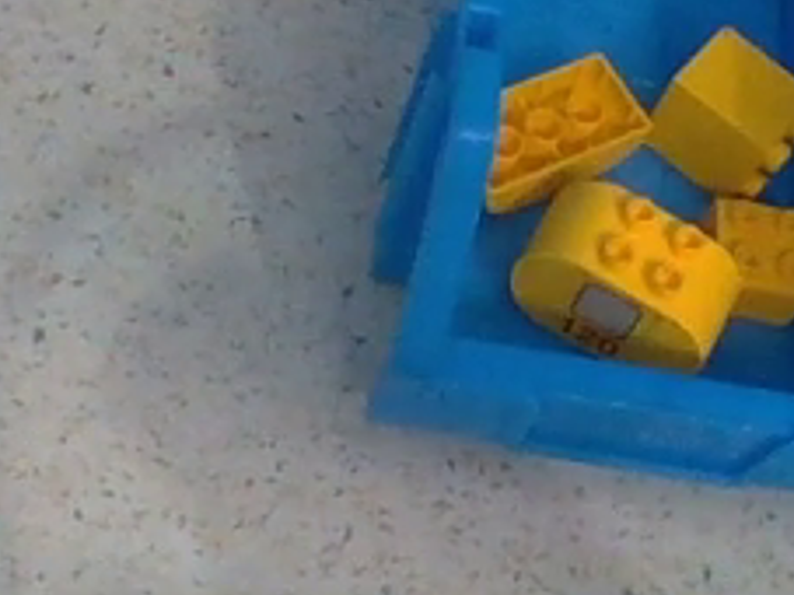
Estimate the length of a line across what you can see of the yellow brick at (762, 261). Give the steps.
Real size ~ 3.7 cm
Edge pixels: (762, 204), (762, 320)
Size in pixels = 320 - 204 = 116 px
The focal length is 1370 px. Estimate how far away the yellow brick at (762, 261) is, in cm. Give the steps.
Distance from the camera = focal length * real size / size in pixels = 1370 * 3.7 / 116 = 43.7 cm
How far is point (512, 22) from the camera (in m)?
0.467
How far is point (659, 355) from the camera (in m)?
0.406
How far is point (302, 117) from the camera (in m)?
0.445
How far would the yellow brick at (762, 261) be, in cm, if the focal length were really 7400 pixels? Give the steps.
Distance from the camera = focal length * real size / size in pixels = 7400 * 3.7 / 116 = 236.0 cm
